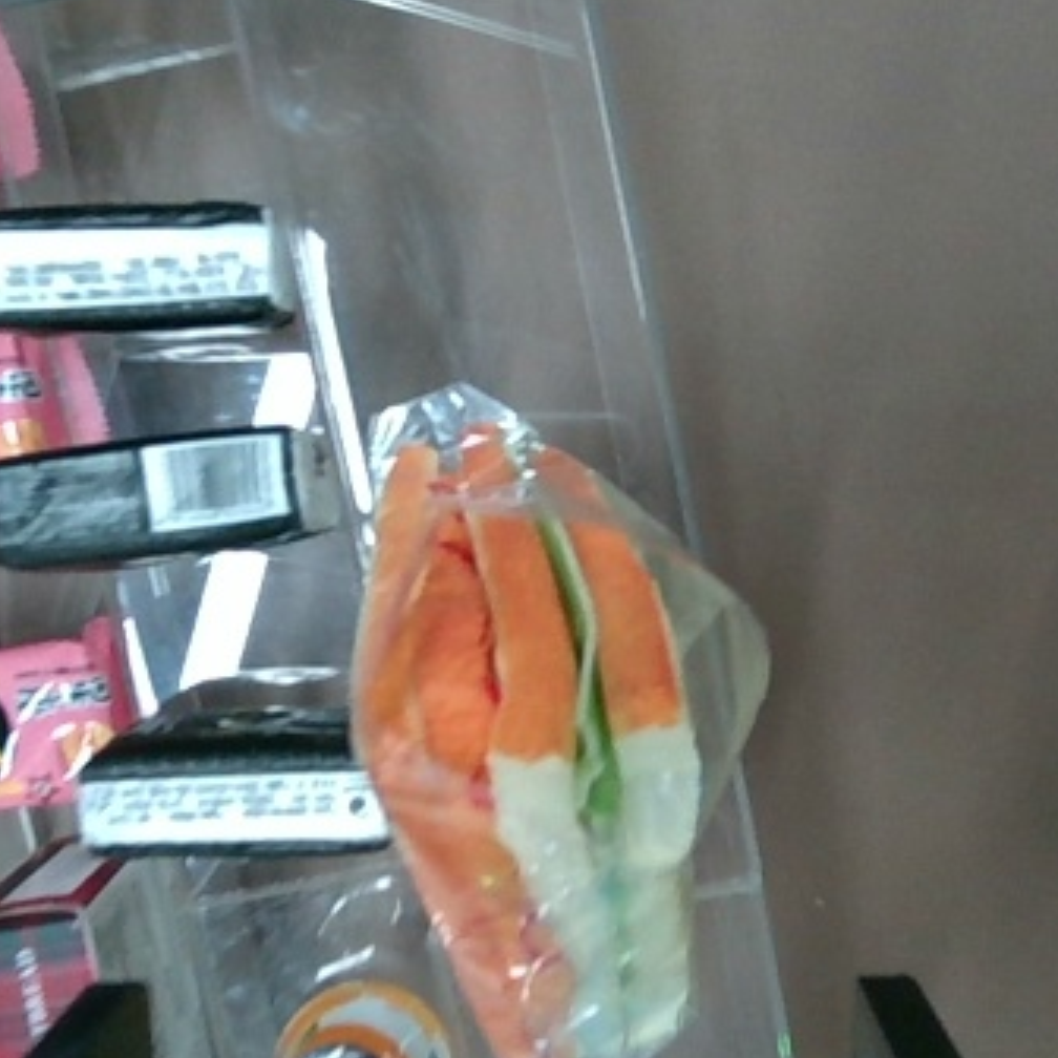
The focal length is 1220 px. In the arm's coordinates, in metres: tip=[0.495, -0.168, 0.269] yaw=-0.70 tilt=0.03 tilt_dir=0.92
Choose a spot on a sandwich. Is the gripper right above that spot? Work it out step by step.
Sandwich: at (530, 779)
Spot straight below the gripper: (533, 871)
Gap right in the picture ≈ 0.002 m
Gap up in the picture ≈ 0.021 m
Picture right, in the arm's axes = (cos(yaw), sin(yaw)) = (cos(-0.70), sin(-0.70)) = (0.765, -0.644)
Picture up, in the arm's axes = (-sin(yaw), cos(yaw)) = (0.644, 0.765)
Move = gap right · picture right + gap up · picture up = 0.002 · (0.765, -0.644) + 0.021 · (0.644, 0.765) = (0.015, 0.015) m
Goal = tip + move = (0.495, -0.168) + (0.015, 0.015) = (0.510, -0.153) m
Length of the move = √(0.015² + 0.015²) = 0.021 m
Lined up (within 0.02 m)? 0.021 ≥ 0.02, so no
